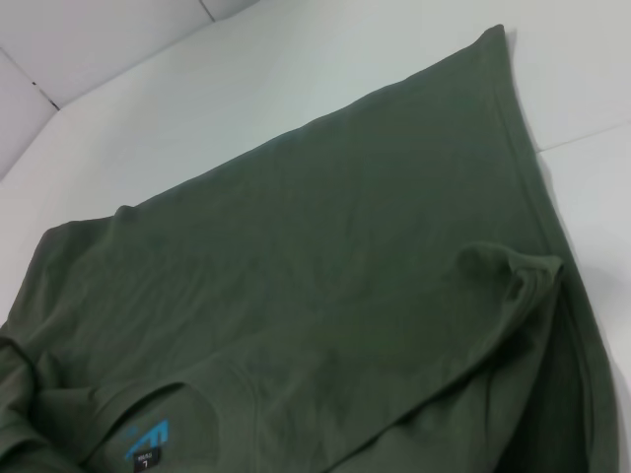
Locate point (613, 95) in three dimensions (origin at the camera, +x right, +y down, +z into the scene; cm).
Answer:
(17.5, -8.6, 36.1)

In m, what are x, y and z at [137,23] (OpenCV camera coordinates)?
(-0.306, -0.362, 1.006)

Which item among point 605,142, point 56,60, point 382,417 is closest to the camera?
point 382,417

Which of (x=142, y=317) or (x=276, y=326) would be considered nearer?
(x=276, y=326)

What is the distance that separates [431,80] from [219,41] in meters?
0.508

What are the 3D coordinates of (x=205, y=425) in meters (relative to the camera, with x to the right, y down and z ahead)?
(-0.067, 0.107, 0.346)

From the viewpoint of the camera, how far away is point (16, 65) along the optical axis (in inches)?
43.50

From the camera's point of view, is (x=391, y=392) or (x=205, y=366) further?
(x=205, y=366)

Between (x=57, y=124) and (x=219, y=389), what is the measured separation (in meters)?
0.888

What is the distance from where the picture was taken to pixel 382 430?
11.03 inches

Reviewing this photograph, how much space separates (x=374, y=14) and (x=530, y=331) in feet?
1.555

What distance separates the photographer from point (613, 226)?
0.969ft

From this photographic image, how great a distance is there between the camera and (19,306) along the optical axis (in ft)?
1.959

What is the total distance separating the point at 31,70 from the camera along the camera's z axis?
3.641 ft

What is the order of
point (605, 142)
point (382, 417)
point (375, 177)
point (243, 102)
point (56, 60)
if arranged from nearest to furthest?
1. point (382, 417)
2. point (605, 142)
3. point (375, 177)
4. point (243, 102)
5. point (56, 60)

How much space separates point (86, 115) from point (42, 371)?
2.113ft

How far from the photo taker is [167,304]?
463mm

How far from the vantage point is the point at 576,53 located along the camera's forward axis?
409 mm

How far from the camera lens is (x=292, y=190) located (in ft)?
1.590

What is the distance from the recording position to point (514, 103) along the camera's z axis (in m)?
0.407

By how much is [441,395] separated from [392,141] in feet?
0.758

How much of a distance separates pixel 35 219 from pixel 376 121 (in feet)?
1.694

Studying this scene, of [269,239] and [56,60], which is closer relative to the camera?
[269,239]
